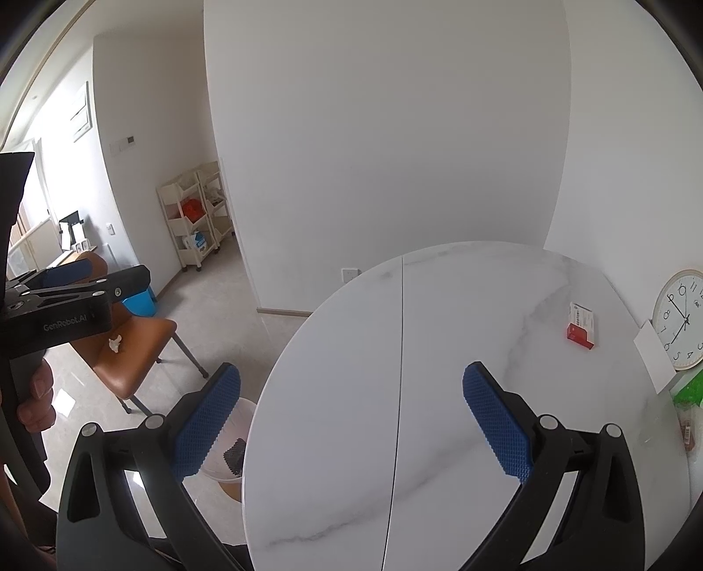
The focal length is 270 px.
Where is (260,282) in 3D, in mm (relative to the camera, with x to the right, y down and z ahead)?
(-559, -38, 1615)

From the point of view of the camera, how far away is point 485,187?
3.472ft

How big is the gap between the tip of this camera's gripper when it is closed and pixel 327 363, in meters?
0.401

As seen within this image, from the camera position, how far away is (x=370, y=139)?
101.6cm

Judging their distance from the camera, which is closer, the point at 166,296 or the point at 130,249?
the point at 130,249

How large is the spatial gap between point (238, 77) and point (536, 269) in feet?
4.629

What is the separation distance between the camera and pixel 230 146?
108.7cm

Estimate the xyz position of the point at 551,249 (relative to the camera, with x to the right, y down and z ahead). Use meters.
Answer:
(1.023, -0.201, 1.097)

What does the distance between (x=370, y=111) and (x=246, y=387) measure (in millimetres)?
1454

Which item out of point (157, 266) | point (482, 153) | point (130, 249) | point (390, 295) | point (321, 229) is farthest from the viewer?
point (157, 266)

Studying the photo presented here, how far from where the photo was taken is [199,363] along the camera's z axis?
4.679 ft

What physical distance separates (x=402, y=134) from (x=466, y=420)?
104.6 cm

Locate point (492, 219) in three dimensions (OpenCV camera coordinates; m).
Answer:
(0.677, -0.332, 1.146)

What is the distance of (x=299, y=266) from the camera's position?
1.492 meters

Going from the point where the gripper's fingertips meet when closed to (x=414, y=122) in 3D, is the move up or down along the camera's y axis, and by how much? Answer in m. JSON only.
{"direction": "up", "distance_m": 0.717}

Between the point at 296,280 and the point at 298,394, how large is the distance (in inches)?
45.47

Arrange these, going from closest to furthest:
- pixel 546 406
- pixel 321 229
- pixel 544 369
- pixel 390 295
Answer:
pixel 546 406 → pixel 544 369 → pixel 390 295 → pixel 321 229

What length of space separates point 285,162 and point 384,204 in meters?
0.497

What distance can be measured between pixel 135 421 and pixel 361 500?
60.20 inches

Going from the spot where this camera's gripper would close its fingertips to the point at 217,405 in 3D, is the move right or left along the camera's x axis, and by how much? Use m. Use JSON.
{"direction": "left", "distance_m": 0.056}

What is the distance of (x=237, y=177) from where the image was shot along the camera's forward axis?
46.79 inches

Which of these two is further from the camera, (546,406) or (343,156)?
(343,156)

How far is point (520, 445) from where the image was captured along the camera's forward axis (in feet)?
0.218

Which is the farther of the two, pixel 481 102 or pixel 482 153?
pixel 482 153

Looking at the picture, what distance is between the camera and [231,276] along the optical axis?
2127mm

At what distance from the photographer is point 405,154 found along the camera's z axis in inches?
40.81

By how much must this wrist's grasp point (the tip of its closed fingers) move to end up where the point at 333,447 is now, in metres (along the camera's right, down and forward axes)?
(-0.029, 0.214, 0.247)
